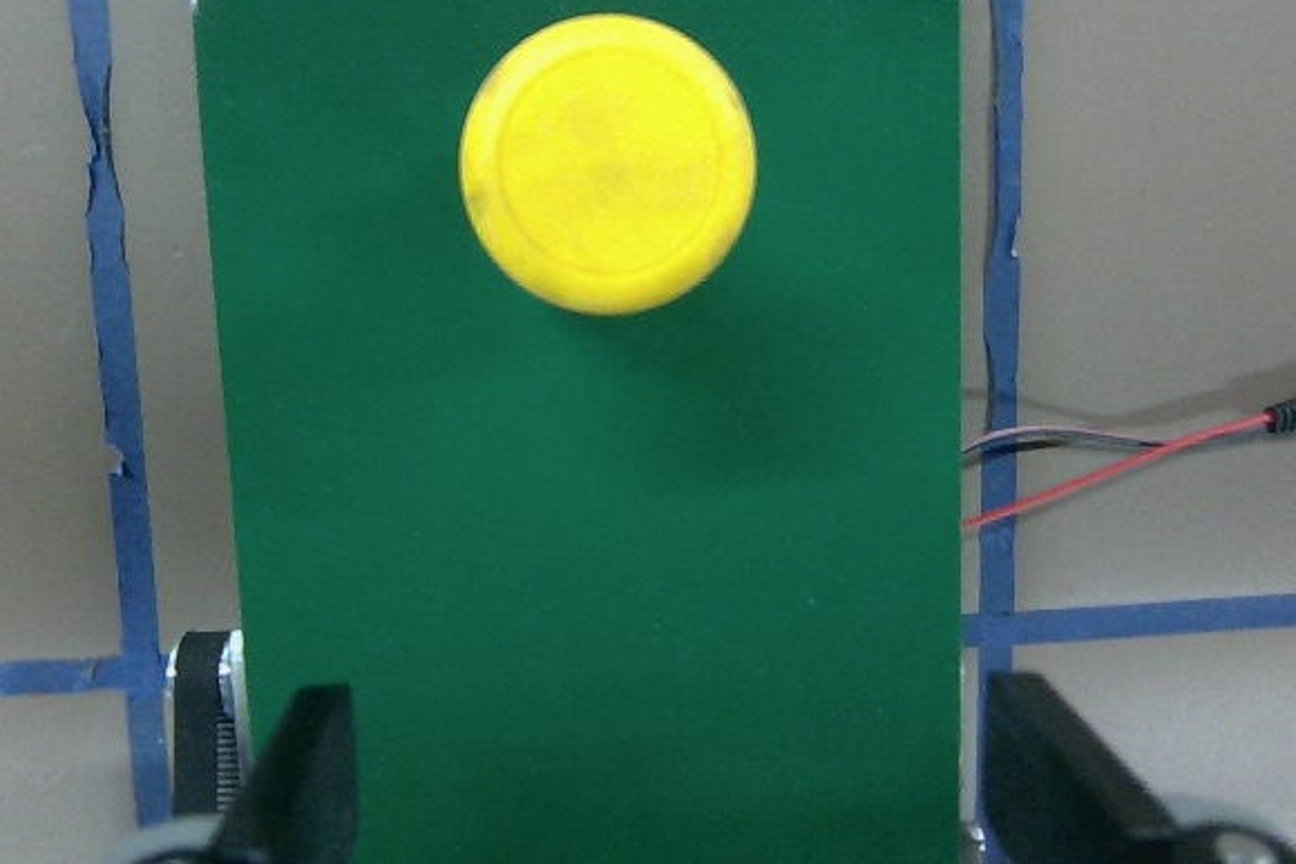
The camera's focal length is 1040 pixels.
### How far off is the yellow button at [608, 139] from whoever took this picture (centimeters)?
16.0 centimeters

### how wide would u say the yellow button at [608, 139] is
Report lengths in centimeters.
4.6 centimeters

